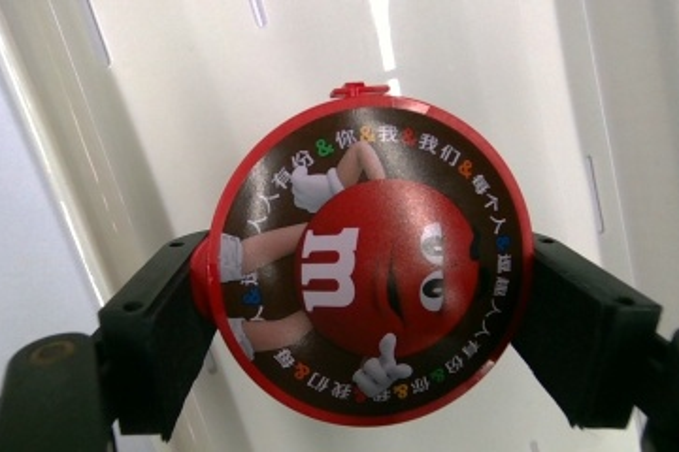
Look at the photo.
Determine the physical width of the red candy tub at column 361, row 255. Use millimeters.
Looks like 55 mm.
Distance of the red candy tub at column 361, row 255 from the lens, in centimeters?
Around 6.6 cm.
